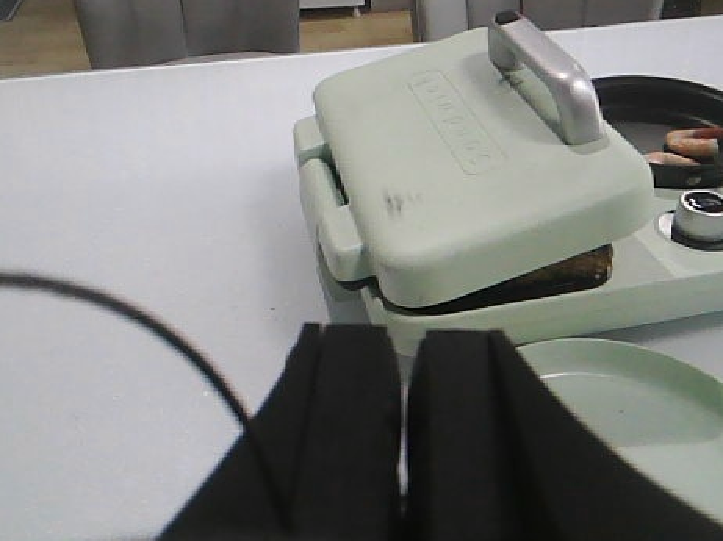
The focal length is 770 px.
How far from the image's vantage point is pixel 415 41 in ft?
4.37

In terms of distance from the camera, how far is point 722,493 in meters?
0.39

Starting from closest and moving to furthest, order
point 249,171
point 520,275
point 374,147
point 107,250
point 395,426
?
point 395,426 → point 520,275 → point 374,147 → point 107,250 → point 249,171

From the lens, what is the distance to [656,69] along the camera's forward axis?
0.85 m

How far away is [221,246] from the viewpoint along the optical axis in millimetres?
587

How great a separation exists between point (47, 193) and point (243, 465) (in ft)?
2.07

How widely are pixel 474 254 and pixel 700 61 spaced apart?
621 mm

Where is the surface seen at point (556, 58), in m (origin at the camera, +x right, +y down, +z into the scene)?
(0.116, -0.126, 0.443)

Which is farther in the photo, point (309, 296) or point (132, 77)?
point (132, 77)

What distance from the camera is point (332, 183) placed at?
0.50 metres

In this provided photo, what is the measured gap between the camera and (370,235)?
429 millimetres

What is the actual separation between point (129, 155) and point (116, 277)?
18.8cm

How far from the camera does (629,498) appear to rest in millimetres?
73

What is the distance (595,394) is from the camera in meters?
0.44

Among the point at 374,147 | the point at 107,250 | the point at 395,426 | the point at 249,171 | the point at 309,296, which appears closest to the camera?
the point at 395,426

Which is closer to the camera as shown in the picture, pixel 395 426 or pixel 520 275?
pixel 395 426

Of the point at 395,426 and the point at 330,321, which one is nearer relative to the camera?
the point at 395,426

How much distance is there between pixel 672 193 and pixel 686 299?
0.09 m

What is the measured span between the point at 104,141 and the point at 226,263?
0.807 ft

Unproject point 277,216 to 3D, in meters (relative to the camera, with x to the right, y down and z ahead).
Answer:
(-0.067, -0.043, 0.617)

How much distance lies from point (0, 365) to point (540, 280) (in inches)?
12.88

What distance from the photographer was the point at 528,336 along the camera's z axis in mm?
445

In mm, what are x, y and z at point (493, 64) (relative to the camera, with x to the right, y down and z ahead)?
(93, -145, 529)
